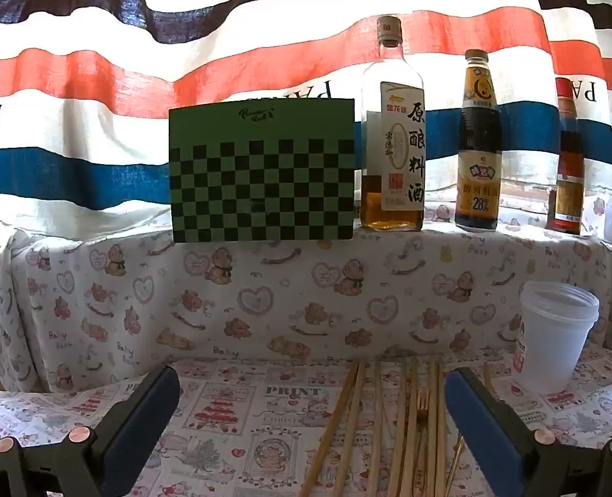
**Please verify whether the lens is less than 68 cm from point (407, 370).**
yes

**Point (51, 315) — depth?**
roughly 31.8 cm

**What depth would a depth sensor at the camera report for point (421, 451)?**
roughly 19.4 cm

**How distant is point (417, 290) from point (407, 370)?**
roughly 9.0 cm

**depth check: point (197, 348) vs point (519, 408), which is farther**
point (197, 348)

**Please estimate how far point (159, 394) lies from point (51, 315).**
roughly 38.3 cm

